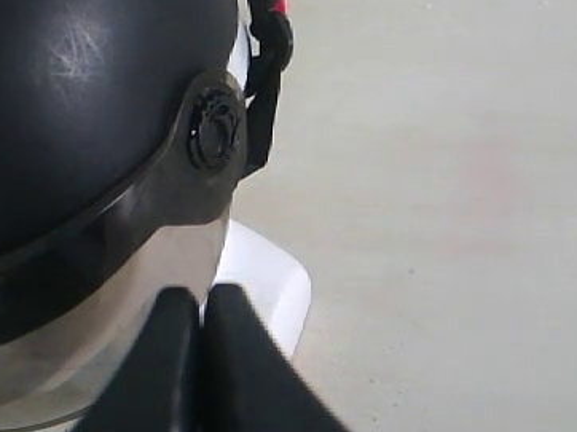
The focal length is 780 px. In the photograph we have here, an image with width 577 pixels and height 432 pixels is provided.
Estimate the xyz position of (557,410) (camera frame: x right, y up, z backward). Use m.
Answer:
(0.158, -0.114, -0.507)

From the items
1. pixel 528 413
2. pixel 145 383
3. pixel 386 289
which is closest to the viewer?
pixel 145 383

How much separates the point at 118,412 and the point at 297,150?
587mm

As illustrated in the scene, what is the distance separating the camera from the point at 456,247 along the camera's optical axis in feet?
1.90

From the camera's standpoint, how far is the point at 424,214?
0.60m

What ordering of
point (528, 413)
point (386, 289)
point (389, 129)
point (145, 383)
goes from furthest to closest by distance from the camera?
point (389, 129) > point (386, 289) > point (528, 413) > point (145, 383)

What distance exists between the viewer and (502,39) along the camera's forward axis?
0.67 m

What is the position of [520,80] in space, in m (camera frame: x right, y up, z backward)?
(0.184, 0.109, -0.646)

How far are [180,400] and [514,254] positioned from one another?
1.668 ft

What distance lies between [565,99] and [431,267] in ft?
0.57

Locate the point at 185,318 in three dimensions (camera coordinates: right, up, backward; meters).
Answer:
(-0.014, -0.013, -0.104)

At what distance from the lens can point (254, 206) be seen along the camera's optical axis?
2.112 ft

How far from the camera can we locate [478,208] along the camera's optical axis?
0.59 meters

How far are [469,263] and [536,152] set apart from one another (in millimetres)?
106

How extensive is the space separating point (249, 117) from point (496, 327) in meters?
0.26

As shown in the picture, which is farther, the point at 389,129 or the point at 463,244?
the point at 389,129

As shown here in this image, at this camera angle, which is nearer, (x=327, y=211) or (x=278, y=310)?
(x=278, y=310)

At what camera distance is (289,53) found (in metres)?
0.38

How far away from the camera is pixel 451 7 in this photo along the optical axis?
0.71m

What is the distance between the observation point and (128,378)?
8.9 cm

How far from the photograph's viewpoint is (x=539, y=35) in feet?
2.19

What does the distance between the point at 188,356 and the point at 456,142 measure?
557 millimetres

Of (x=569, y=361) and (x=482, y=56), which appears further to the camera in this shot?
(x=482, y=56)
